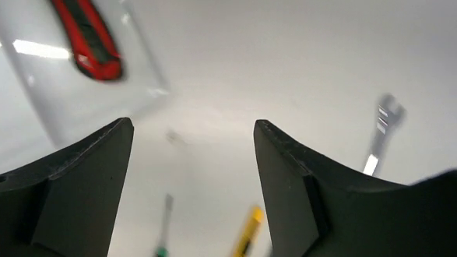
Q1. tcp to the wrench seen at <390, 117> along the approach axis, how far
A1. It's 0.131 m.

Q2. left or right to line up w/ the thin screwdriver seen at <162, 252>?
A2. Left.

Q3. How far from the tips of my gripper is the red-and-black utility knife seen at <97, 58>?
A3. roughly 0.141 m

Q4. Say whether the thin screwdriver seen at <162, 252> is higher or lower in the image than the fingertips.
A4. In the image, the thin screwdriver seen at <162, 252> appears lower than the fingertips.

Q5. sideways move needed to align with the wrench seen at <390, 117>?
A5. About 0.235 m right.

